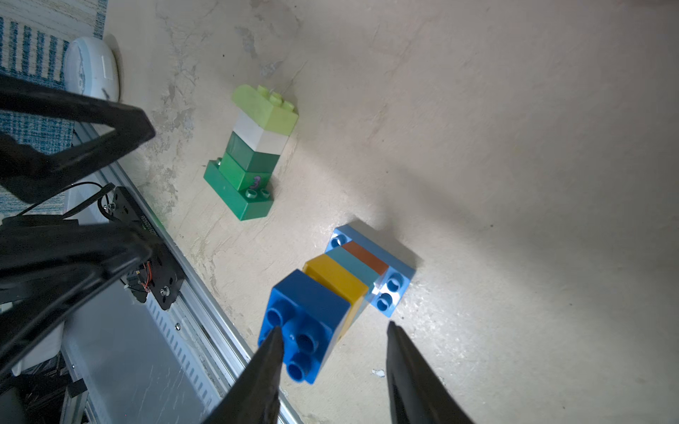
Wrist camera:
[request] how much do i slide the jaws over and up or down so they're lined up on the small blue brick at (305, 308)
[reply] Left 13 millimetres / up 12 millimetres.
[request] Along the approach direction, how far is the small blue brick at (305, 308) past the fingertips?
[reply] 7 millimetres.
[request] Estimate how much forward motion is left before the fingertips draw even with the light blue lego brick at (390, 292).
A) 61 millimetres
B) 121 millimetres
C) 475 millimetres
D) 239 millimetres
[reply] A
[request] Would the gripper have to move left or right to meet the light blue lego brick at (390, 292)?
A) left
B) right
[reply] B
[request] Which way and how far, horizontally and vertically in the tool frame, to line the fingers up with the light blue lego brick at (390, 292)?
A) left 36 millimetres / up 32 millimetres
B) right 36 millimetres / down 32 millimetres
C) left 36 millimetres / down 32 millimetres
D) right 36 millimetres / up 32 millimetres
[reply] B
